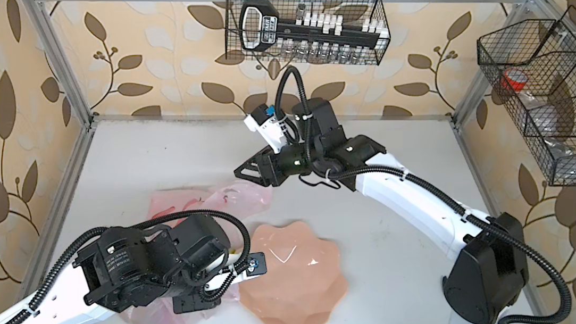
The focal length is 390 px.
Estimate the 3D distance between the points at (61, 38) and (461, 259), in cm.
105.2
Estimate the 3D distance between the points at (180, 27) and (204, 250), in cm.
72.0
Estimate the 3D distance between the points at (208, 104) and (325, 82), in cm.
36.1
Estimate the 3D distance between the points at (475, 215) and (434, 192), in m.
0.056
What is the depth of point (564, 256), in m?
0.856
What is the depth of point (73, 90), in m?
1.163
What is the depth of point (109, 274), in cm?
41.6
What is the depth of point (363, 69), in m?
1.134
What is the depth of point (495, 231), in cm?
46.6
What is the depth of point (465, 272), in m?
0.476
